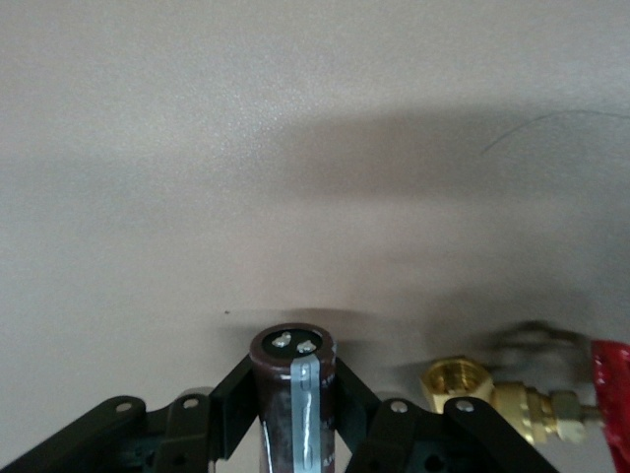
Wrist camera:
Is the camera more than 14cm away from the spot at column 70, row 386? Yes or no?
Yes
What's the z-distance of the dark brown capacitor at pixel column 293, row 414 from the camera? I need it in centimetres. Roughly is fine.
About 13cm
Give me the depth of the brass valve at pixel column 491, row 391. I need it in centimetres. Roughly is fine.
About 14cm
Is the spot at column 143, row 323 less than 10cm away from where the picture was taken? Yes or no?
No
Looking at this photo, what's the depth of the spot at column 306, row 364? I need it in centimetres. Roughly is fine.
About 12cm
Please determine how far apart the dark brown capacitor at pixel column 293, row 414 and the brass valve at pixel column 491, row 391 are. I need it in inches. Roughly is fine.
About 3in
